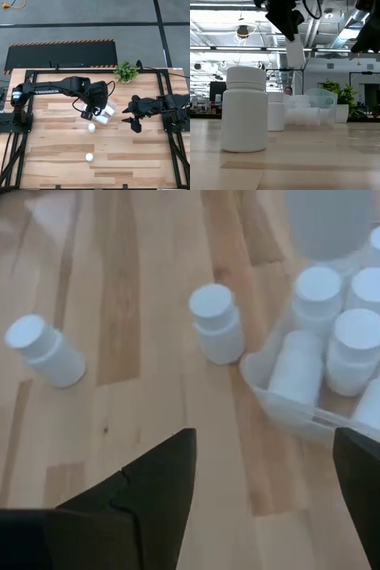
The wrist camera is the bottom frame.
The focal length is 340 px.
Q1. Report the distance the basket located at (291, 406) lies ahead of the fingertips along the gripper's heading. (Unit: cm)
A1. 12.8

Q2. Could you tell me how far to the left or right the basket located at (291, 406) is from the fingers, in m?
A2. 0.030 right

